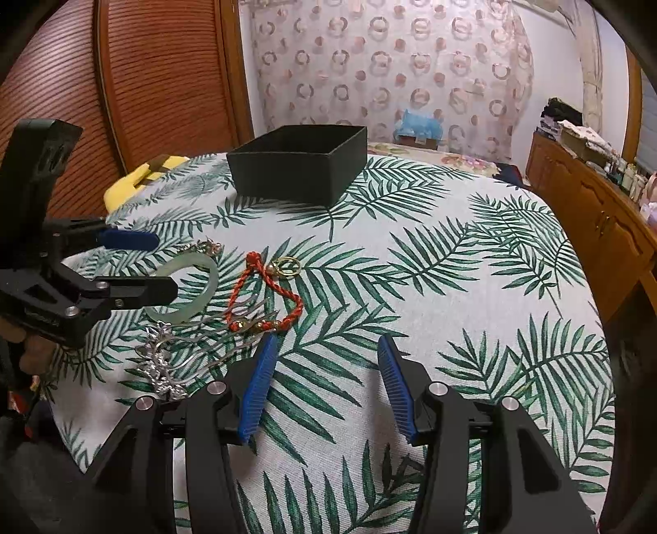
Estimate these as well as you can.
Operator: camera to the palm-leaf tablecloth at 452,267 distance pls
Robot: 17.8 centimeters
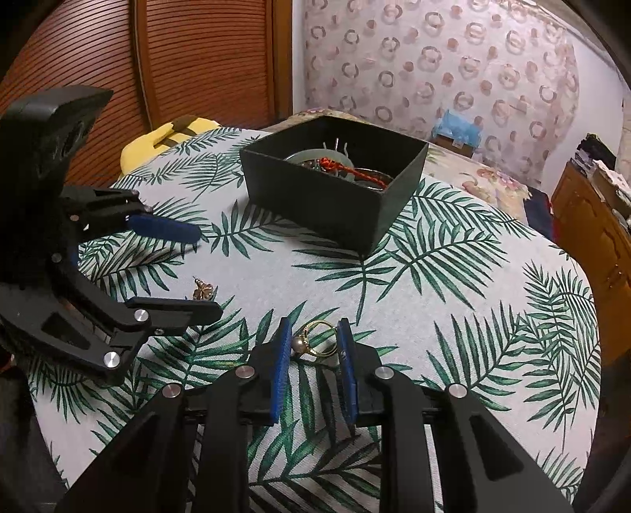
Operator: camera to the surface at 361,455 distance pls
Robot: 9.3 centimeters
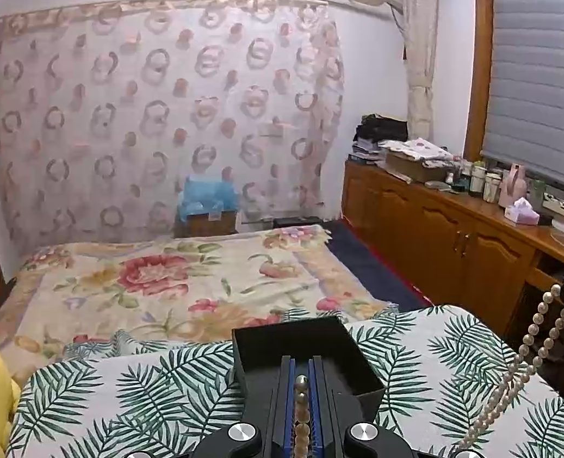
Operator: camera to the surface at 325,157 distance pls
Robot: 230.1 centimeters
